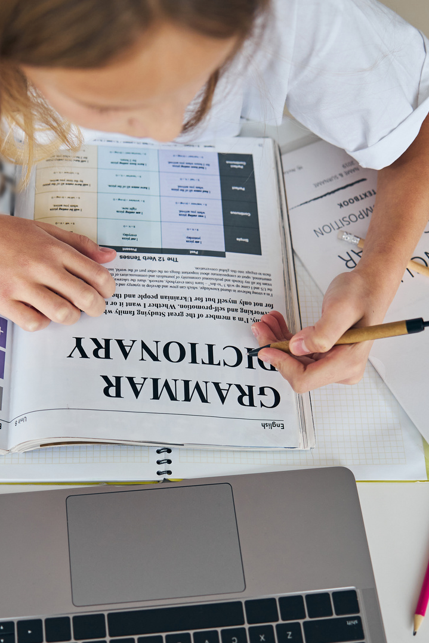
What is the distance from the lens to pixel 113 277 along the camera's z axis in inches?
24.2

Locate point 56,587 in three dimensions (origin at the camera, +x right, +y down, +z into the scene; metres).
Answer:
(-0.11, 0.19, 0.48)

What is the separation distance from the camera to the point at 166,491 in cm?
53

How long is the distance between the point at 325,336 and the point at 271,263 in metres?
0.11

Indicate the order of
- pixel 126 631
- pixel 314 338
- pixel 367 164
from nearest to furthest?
1. pixel 126 631
2. pixel 314 338
3. pixel 367 164

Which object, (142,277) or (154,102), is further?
(142,277)

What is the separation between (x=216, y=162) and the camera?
2.27 ft

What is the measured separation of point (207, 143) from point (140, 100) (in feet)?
0.75

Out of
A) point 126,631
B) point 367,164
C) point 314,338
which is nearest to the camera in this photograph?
point 126,631

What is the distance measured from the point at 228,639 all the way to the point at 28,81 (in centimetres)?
43

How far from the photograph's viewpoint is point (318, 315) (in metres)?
0.63

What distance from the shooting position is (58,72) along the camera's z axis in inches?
18.2

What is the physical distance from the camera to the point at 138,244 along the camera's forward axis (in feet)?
2.10

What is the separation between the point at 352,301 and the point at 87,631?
1.05 feet

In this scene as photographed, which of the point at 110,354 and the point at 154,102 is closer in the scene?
the point at 154,102

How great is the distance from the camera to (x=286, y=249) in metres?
0.66

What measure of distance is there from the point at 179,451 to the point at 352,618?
0.18 meters

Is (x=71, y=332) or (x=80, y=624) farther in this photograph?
(x=71, y=332)

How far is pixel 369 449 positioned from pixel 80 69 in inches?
13.5

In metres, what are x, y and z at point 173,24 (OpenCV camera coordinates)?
(-0.02, -0.17, 0.44)

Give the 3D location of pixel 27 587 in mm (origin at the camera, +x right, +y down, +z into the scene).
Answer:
(-130, 185, 479)

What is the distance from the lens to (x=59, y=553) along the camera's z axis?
49 cm

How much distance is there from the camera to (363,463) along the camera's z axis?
0.57 meters
